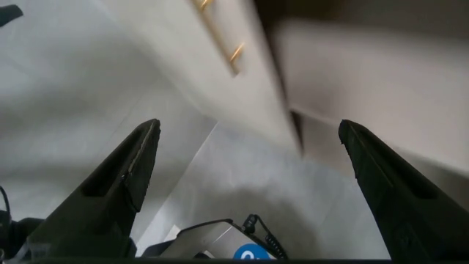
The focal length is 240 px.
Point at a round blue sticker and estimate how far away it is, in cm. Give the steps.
Pixel: (251, 251)
Endpoints: (236, 251), (266, 251)
Size in pixels = 266 - 236 = 30 px
True size ≈ 7.6 cm
Depth = focal length × true size / size in pixels = 240 × 7.6 / 30 = 60.8 cm
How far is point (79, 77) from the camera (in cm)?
57.4
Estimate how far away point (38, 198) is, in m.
0.613
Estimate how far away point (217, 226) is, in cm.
65.4
